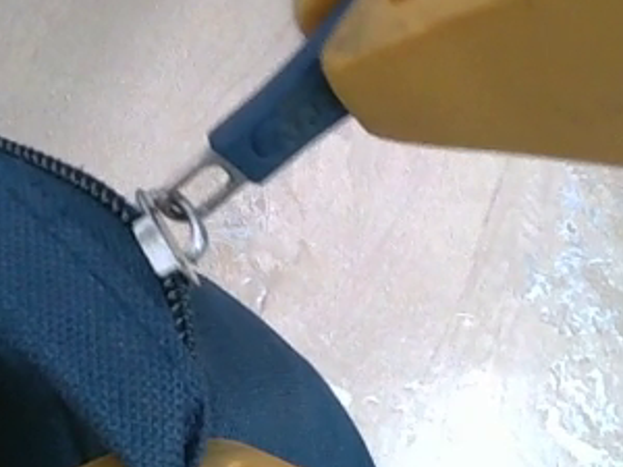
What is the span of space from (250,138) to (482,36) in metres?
0.030

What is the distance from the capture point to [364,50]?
8.3 centimetres

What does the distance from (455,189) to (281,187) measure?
6.3 cm

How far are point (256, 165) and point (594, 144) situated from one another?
0.036 meters

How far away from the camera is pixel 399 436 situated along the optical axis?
0.245 metres

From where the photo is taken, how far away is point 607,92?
0.078m

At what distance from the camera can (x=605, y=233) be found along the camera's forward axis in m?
0.304

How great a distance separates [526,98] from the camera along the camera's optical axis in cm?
8.1

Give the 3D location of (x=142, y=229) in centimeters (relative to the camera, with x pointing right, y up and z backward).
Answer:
(-2.0, 0.0, -9.5)

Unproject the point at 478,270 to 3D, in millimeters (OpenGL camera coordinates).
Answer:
(53, -12, -278)

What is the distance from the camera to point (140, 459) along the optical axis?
8.0cm

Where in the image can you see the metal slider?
(171, 225)

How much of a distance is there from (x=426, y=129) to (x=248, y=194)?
171mm

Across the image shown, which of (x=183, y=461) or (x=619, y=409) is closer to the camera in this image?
(x=183, y=461)

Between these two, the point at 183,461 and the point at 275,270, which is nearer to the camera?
the point at 183,461

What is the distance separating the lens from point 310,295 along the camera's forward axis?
253 mm

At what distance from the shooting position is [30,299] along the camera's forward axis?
8.4 centimetres
